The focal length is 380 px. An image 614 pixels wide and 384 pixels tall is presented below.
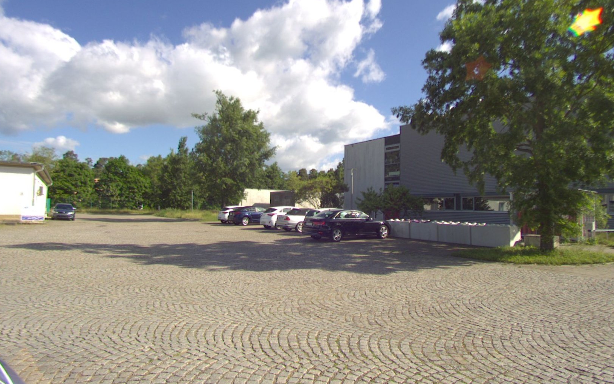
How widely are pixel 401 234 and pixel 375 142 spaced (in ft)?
63.0

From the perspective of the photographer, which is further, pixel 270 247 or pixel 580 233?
pixel 270 247

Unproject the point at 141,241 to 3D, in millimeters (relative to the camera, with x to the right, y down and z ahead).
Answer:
(-8058, 2354, 18222)

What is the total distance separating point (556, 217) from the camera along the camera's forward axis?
11.6 meters

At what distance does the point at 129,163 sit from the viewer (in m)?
79.2

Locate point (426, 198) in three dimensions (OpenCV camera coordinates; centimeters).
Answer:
(978, 51, 3100)

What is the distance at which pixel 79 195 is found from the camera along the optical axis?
7049 centimetres

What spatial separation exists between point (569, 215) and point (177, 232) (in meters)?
20.9

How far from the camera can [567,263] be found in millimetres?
10490

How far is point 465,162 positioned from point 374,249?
4715mm

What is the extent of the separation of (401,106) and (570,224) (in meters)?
6.52

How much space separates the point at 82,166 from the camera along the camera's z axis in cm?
7289

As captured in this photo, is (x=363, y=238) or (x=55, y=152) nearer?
(x=363, y=238)

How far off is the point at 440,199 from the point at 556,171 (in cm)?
2048

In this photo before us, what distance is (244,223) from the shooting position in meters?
28.2

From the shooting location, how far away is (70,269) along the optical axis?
31.3ft

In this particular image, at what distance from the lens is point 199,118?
54870 millimetres

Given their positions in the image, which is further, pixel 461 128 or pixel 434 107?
pixel 461 128

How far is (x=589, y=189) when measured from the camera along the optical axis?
11610 mm

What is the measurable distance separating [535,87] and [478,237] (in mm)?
7460

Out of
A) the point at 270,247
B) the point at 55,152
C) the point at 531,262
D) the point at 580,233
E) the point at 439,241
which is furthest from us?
the point at 55,152

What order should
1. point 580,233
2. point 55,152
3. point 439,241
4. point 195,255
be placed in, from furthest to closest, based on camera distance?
point 55,152, point 439,241, point 195,255, point 580,233

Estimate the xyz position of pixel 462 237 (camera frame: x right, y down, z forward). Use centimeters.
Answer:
(655, 186, 1593)
